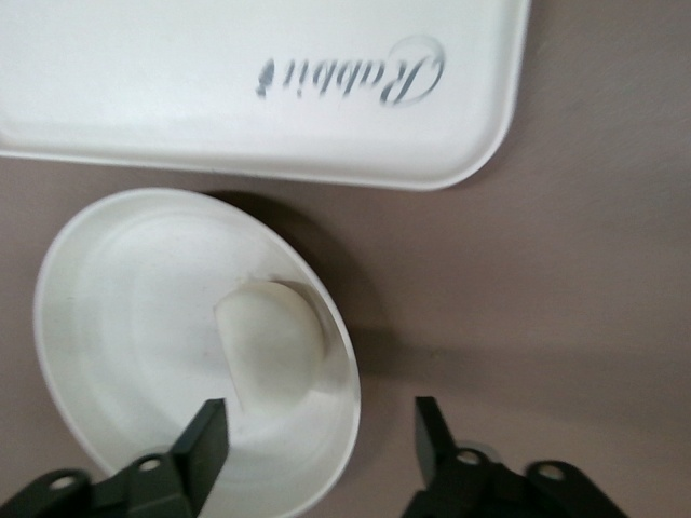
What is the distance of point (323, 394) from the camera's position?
0.223 metres

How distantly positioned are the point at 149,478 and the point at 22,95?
0.243 metres

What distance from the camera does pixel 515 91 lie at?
6.87 inches

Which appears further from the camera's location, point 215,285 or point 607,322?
point 215,285

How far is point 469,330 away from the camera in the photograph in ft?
0.671

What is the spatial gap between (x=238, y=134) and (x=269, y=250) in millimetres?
60

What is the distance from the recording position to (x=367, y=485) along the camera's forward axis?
243mm

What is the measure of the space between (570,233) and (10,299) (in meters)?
0.349

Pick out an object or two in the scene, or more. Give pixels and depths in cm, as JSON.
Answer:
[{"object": "bun", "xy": [271, 343], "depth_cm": 22.4}, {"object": "plate", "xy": [120, 324], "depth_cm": 25.6}]

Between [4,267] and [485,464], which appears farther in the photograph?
[4,267]

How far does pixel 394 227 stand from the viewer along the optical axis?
20.2 centimetres

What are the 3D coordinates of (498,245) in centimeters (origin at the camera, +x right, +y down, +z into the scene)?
(6.9, -0.7, 19.1)

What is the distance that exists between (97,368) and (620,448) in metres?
0.293

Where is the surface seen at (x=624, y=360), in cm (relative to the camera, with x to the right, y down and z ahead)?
(12.6, 4.6, 18.9)

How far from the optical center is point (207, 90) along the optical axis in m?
0.207

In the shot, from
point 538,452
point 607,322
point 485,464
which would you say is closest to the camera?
point 485,464

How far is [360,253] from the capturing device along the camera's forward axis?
210 millimetres

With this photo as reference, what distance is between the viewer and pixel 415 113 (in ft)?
0.605
